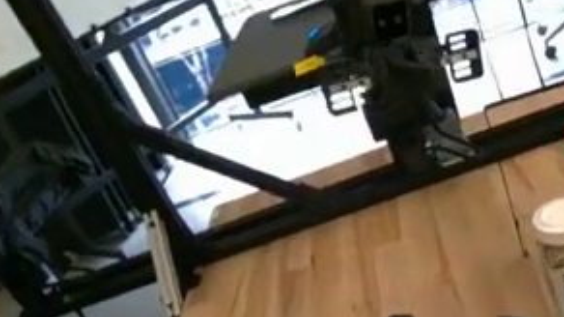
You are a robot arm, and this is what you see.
- the point at (429, 74) observed depth: 63.5 cm
- distance the point at (87, 45) to the point at (423, 29): 256.4 cm
- farthest of the point at (87, 45) and the point at (348, 298): The point at (87, 45)
- d(the point at (348, 298), the point at (53, 91)): 239.1 cm
- range the point at (288, 271) to the point at (172, 62): 273.4 cm
- the point at (423, 29) camera distance: 70.6 cm
- the point at (172, 62) camera range: 344.4 cm
